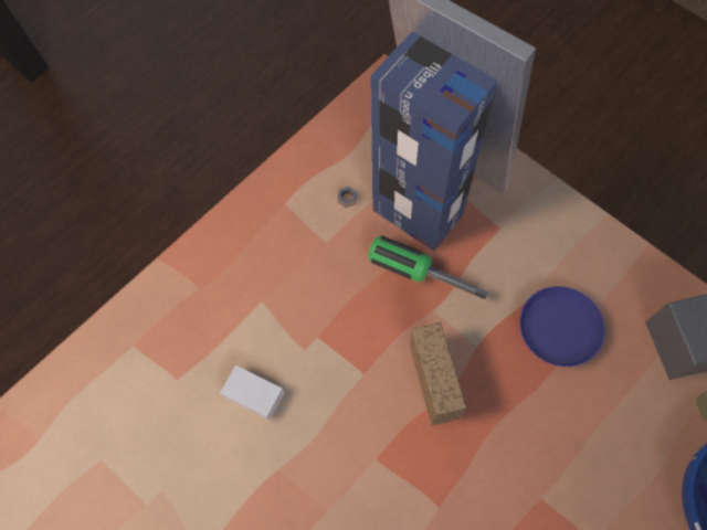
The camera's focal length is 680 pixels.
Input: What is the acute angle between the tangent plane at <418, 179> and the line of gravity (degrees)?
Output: Around 0 degrees
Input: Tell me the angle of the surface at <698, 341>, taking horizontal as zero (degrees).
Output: Around 0 degrees
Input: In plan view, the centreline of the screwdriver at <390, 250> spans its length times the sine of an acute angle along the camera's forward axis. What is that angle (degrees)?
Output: Around 26 degrees
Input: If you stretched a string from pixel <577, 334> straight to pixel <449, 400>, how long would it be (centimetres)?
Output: Around 13.6 cm
